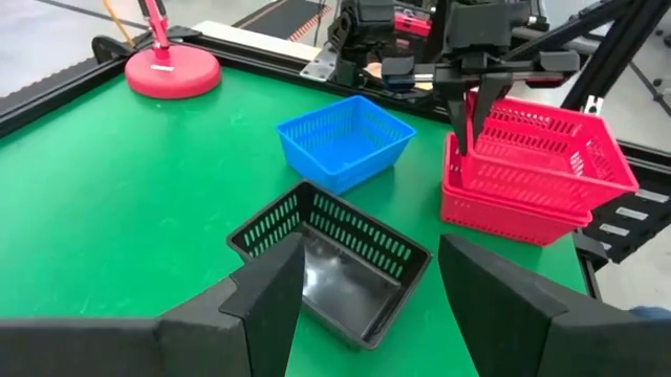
Point to a red basket, then give the depth in centimetres.
[540, 141], 42 cm

Can you tell how far point [344, 286] is from the camera? A rough figure will do.
34 cm

Between point [492, 179] and point [442, 62], what's the distance? A rough figure will do.
13 cm

